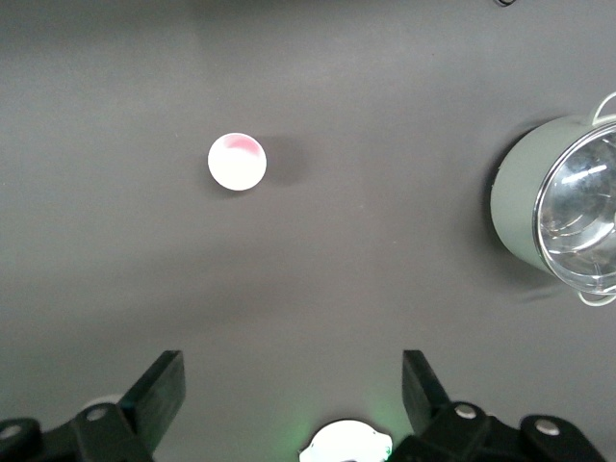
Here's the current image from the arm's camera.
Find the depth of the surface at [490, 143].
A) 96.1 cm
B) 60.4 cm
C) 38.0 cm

B

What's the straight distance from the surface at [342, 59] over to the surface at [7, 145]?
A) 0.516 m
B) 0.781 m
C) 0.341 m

A

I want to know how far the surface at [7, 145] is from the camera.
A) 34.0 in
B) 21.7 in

B

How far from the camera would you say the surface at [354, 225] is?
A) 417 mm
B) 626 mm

B

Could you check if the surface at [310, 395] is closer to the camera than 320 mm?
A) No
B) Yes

A

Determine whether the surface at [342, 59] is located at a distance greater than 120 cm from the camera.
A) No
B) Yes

A

